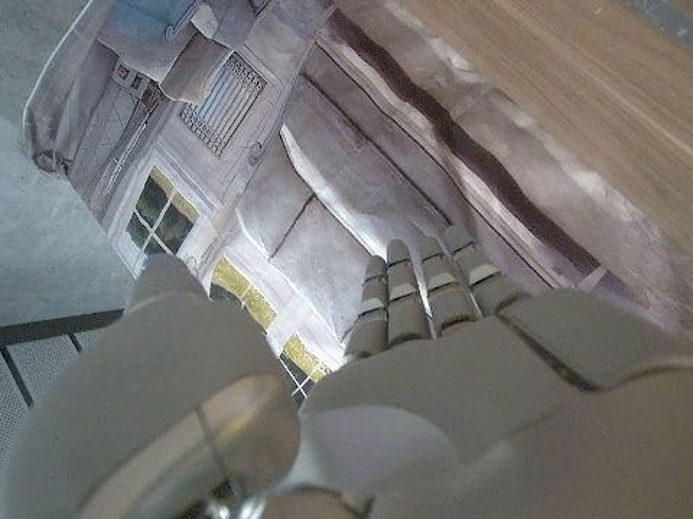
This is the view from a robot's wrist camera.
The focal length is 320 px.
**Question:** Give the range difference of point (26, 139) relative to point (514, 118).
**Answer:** 473 mm

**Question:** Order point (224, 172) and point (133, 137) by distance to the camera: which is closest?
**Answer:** Point (224, 172)

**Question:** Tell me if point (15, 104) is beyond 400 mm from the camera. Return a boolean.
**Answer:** True

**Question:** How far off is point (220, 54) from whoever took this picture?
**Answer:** 732 mm

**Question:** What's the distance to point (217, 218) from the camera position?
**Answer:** 758 mm

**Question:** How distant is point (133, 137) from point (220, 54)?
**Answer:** 314 mm

